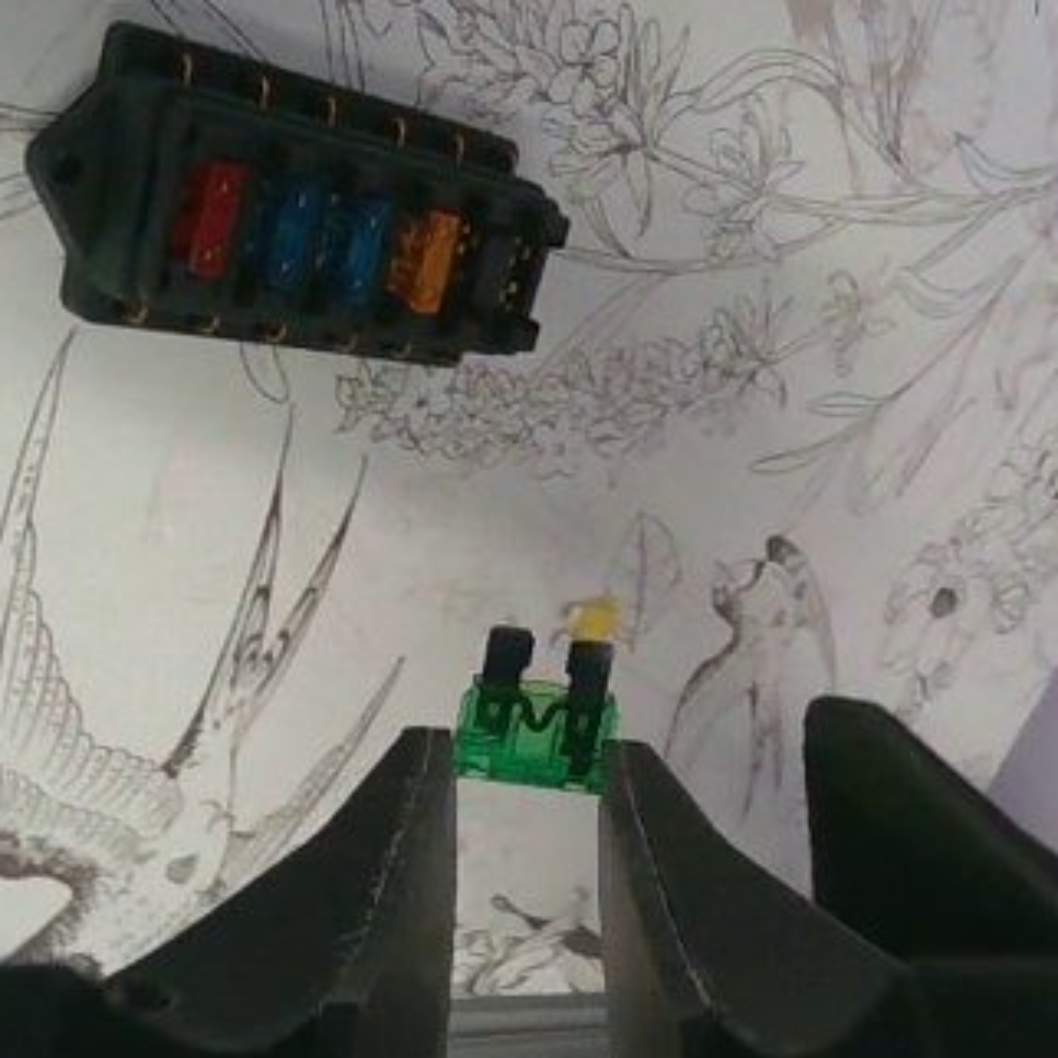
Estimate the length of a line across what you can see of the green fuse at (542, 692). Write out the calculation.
True size ≈ 1.6 cm
Opposite edges: (472, 687), (609, 697)
Size in the image = √((609 - 472)² + (697 - 687)²) = 137 px
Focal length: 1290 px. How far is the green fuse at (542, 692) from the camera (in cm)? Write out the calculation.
Depth = focal length · true size / size in the image = 1290 · 1.6 / 137 = 15.1 cm
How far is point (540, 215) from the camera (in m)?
0.27
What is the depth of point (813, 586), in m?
0.47
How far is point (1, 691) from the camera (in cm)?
26.6
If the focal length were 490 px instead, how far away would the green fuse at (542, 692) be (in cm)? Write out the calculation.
Depth = focal length · true size / size in the image = 490 · 1.6 / 137 = 5.7 cm
